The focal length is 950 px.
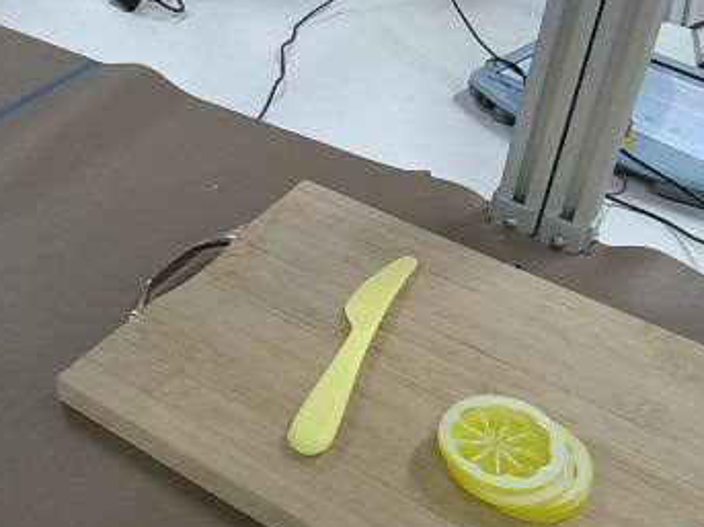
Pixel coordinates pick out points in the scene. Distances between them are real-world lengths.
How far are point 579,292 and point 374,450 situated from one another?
7.91 inches

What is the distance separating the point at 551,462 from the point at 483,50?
0.769m

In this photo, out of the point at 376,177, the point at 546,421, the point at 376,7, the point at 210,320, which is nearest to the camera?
the point at 546,421

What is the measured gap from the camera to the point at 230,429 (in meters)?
0.462

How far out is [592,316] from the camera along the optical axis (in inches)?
22.13

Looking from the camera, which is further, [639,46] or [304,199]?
[304,199]

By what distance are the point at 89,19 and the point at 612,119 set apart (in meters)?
0.716

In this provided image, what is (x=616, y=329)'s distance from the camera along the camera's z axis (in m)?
0.556

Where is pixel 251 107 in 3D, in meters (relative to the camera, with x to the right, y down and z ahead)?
(-0.102, -0.159, 0.959)

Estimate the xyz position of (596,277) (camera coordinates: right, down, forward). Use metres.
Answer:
(0.153, 0.009, 0.611)

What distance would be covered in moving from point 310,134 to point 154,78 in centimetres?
21.0

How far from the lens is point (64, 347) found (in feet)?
1.678

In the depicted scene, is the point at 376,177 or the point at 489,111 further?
the point at 489,111

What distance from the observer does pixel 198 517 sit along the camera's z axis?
43.6cm

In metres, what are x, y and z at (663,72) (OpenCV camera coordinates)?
(0.338, -0.208, 1.057)

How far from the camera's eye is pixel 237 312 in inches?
20.84

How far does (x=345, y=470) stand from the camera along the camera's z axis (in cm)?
45.0

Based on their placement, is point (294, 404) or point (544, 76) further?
point (544, 76)

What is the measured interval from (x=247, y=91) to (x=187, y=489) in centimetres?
61.2

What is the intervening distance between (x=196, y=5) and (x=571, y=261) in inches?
27.46

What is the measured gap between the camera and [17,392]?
0.482 m

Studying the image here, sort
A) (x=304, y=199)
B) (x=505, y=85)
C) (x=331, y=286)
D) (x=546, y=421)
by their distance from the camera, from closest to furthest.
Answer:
1. (x=546, y=421)
2. (x=331, y=286)
3. (x=304, y=199)
4. (x=505, y=85)

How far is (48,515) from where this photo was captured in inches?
16.78
